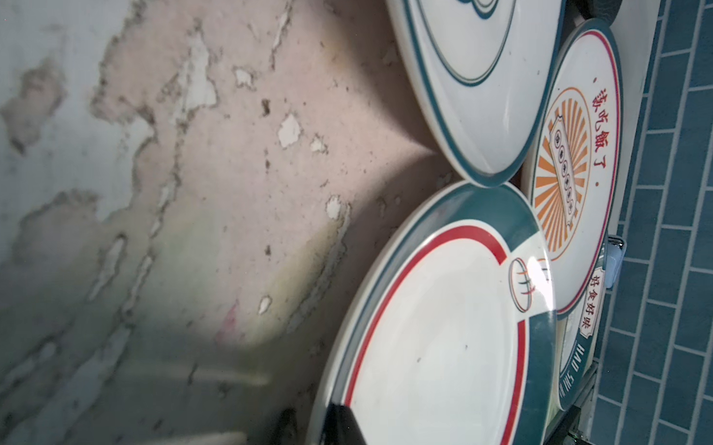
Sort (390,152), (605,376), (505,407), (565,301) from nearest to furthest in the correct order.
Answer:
1. (390,152)
2. (505,407)
3. (565,301)
4. (605,376)

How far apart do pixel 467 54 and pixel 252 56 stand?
0.302 feet

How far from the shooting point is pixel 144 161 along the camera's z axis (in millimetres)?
60

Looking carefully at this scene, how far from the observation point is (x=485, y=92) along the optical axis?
14.8 centimetres

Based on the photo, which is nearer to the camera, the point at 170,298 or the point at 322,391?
the point at 170,298

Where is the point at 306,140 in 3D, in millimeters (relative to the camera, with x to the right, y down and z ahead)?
(-14, -21, 89)

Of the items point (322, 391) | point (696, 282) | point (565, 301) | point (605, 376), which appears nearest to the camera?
point (322, 391)

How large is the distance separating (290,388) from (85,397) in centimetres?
5.2

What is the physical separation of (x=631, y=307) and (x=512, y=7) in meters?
0.728

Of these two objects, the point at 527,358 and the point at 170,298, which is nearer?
the point at 170,298

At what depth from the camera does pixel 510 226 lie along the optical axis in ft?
0.569

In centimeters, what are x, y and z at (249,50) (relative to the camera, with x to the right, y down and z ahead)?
(-2.5, -3.7, 7.4)

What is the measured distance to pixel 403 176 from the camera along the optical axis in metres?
0.126

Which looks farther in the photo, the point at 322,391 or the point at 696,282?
the point at 696,282

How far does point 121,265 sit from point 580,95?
28.8 centimetres

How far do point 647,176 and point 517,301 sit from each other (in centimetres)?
67.3

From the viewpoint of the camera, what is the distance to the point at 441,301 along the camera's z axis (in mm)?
141

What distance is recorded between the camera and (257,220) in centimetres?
8.0

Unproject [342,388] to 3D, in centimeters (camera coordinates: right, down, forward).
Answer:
(-0.5, 4.4, 9.1)

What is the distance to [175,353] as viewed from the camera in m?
0.067

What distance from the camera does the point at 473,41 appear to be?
0.445 ft

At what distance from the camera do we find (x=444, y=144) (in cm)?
11.3

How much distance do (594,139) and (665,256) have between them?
53.9cm
